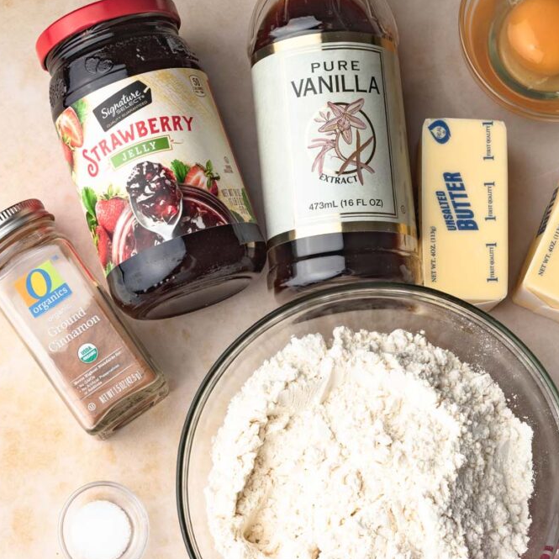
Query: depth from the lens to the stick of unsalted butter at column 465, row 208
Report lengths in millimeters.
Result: 525 millimeters.
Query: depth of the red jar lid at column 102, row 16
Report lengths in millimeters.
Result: 486 millimeters.
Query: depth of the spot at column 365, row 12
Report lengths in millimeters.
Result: 509 millimeters.
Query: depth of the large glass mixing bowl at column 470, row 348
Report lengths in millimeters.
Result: 516 millimeters.
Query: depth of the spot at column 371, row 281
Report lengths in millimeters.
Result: 491 millimeters.
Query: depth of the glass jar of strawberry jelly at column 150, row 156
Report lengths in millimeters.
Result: 491 millimeters.
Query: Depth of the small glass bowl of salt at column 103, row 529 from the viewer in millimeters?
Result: 538 millimeters.
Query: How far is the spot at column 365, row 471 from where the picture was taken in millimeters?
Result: 472 millimeters.
